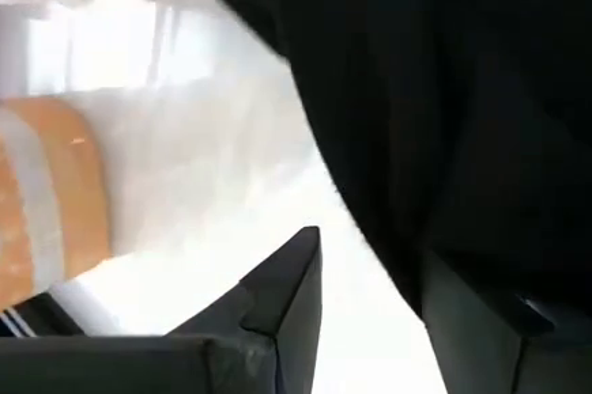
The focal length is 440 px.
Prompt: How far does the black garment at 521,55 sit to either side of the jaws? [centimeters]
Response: Roughly 2.8 centimeters right for the black garment at 521,55.

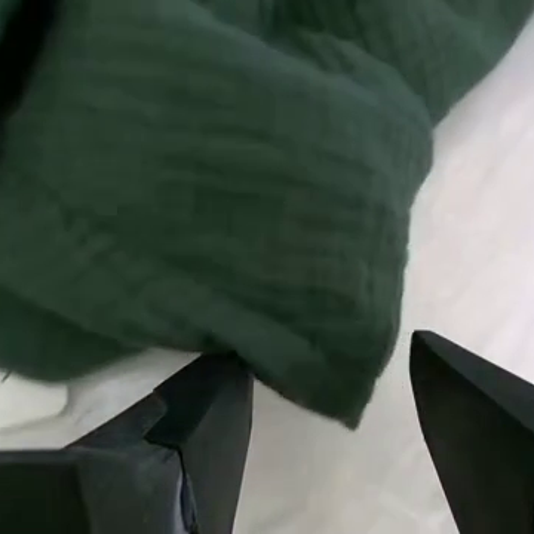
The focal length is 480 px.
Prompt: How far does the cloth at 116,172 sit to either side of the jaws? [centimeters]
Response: Roughly 4.7 centimeters left for the cloth at 116,172.

